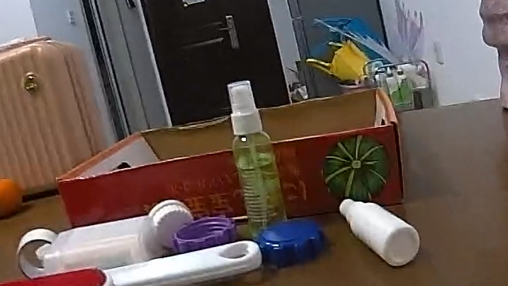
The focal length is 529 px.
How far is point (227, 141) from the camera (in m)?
0.693
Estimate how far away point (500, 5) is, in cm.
60.0
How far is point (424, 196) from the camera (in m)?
0.441
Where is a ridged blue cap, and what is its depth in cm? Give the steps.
Pixel: (292, 242)
Edge pixels: (261, 250), (324, 234)
Span in pixels = √((324 − 261)² + (250 − 234)²) = 65 px
Actual span ≈ 4.8 cm
Distance from the camera = focal length × actual span ÷ span in pixels = 529 × 4.8 ÷ 65 = 39.1 cm
